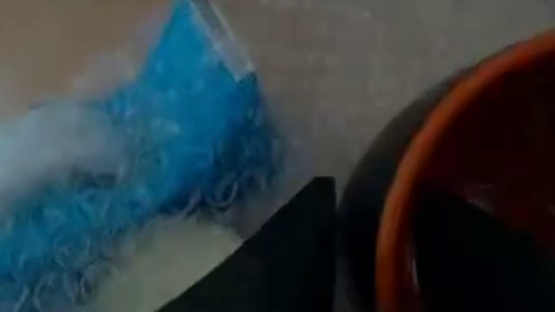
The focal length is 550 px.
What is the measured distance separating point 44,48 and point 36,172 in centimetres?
10.6

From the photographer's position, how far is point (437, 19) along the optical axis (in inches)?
8.88

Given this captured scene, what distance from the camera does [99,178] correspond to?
0.164 metres

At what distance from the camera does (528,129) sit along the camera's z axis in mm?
121

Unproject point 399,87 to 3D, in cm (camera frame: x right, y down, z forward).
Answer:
(4.9, -2.8, 21.6)

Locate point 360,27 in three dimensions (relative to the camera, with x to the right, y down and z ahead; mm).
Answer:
(36, -54, 228)

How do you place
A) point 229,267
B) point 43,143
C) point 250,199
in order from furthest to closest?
point 250,199, point 43,143, point 229,267

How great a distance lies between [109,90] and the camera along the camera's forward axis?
0.230 m

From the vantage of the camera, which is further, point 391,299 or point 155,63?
point 155,63

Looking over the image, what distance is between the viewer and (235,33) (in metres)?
0.234

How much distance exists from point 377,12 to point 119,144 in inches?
4.87

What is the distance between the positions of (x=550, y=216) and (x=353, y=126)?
0.299 ft

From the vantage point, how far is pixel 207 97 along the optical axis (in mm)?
158

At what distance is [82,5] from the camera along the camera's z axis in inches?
9.82

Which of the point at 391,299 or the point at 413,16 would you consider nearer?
the point at 391,299

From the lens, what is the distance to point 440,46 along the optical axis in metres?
0.221

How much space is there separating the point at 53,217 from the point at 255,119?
0.063 m

